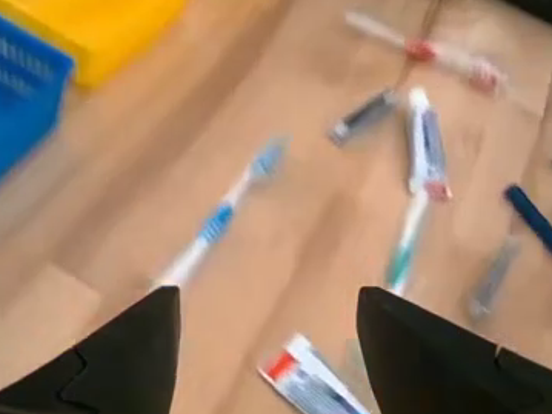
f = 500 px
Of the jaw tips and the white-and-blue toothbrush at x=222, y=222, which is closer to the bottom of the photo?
The jaw tips
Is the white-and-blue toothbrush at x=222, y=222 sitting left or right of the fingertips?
Left
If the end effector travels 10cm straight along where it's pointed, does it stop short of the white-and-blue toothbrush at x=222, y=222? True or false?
True
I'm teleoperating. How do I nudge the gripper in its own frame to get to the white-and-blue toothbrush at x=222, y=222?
Left 1.4cm, then down 5.7cm, then forward 22.1cm
